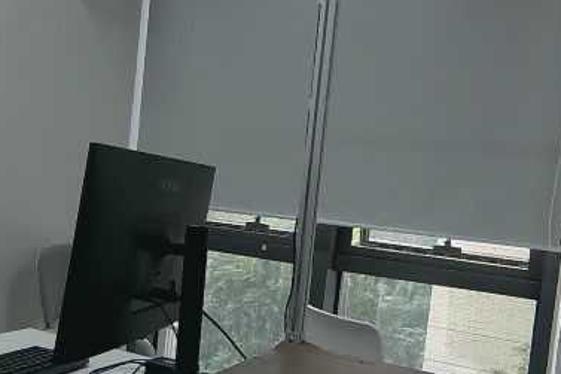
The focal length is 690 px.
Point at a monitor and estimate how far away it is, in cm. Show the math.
Position in the image: (134, 271)
Endpoints: (127, 342), (154, 155)
Span in pixels = sqrt((154 - 127)^2 + (342 - 155)^2) = 189 px
Physical span: about 31.1 cm
Distance = focal length * physical span / span in pixels = 690 * 31.1 / 189 = 113.5 cm
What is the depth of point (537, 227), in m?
2.346
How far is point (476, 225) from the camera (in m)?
2.418
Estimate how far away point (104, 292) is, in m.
1.039
